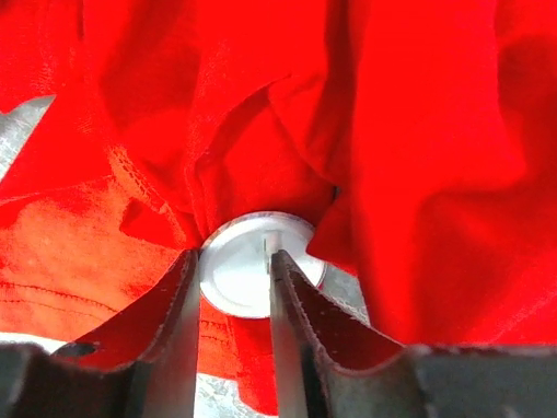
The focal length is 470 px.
The real-world distance between the surface at (449, 42) and the surface at (556, 158) is approximately 0.041 meters.
The real-world distance between the surface at (99, 53) and the surface at (531, 72) is approximately 0.108 meters.
The real-world distance between the surface at (266, 277) and the surface at (173, 405) is approximately 0.071 meters.
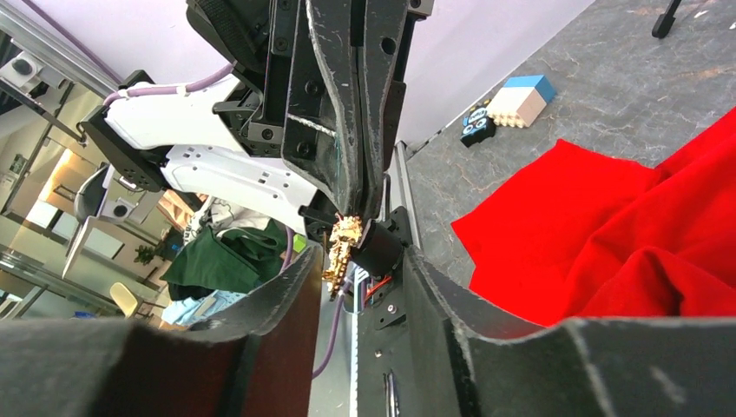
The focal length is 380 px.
The real-world distance between the surface at (33, 271) and the surface at (648, 66) is approximately 6.140 meters.
The real-world distance between the surface at (636, 104) and the surface at (241, 308) is approximately 0.434 meters.
The real-world distance between the surface at (345, 114) and the surface at (469, 334) is approximately 0.104 meters.
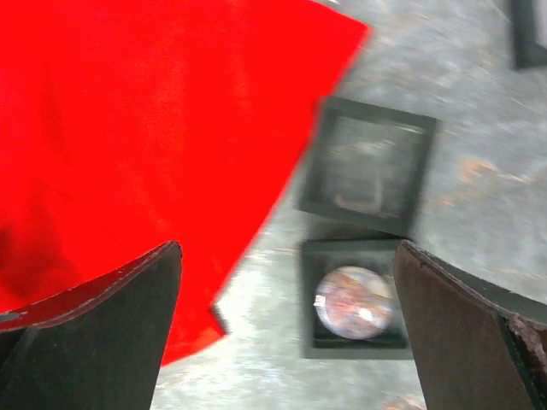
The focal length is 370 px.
The real-world distance between the surface at (333, 307) and the surface at (162, 32) is approximately 0.206 meters.
The real-world distance between the surface at (73, 188) and the surface at (534, 329) is approximately 0.273 meters.
The real-world distance between the surface at (382, 86) and the surface at (238, 128) is approximately 0.094 meters.
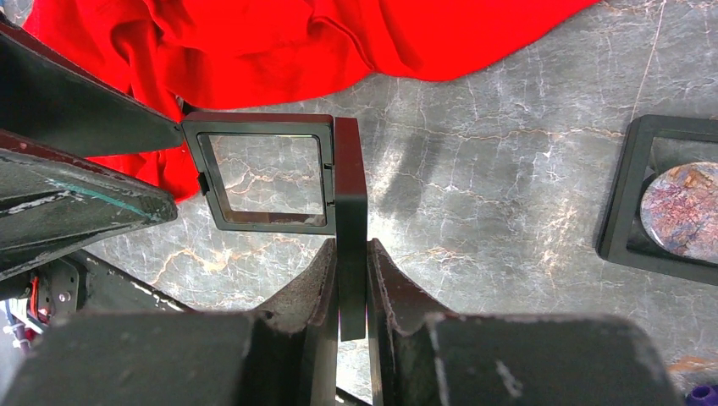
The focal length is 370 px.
The real-world distance between the surface at (702, 172) and the surface at (166, 195) is approximately 0.232 meters.
The real-world distance between the surface at (68, 185) and the surface at (618, 43) is approximately 0.248 meters.
The real-world distance between the surface at (461, 96) and the surface at (640, 283) is approximately 0.136 meters.
